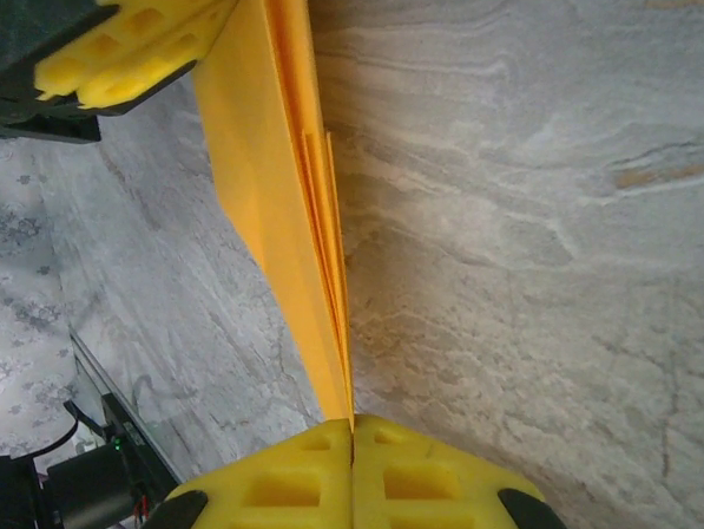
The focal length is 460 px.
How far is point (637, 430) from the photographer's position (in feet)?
0.23

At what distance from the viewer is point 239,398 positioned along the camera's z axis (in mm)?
194

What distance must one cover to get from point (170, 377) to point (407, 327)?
0.692 feet

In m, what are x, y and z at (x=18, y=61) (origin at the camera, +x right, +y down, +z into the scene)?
(-0.074, -0.045, 0.100)

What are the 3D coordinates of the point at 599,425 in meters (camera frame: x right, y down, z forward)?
(0.041, 0.027, 0.076)

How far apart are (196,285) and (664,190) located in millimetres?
183

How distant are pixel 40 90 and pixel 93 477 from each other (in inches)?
13.24

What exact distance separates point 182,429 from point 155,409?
0.06 meters

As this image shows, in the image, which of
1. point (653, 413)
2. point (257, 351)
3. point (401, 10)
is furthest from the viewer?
point (257, 351)

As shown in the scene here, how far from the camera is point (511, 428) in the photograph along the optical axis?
0.09 meters

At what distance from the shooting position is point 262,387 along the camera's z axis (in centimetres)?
17.4

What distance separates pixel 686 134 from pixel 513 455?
0.209ft

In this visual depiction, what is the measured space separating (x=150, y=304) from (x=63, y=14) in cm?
20.2

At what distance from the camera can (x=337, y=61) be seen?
0.11 m

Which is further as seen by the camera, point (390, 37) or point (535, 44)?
point (390, 37)

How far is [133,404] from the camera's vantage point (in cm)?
37.9

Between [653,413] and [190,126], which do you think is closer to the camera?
[653,413]

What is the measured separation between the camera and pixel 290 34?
0.10m

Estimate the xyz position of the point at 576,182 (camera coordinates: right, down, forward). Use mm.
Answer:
(34, -13, 71)

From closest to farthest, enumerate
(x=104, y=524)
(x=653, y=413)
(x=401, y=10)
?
(x=653, y=413), (x=401, y=10), (x=104, y=524)

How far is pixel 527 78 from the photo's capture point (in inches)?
2.87

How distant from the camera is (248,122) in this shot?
0.13 meters

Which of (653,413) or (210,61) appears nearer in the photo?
(653,413)
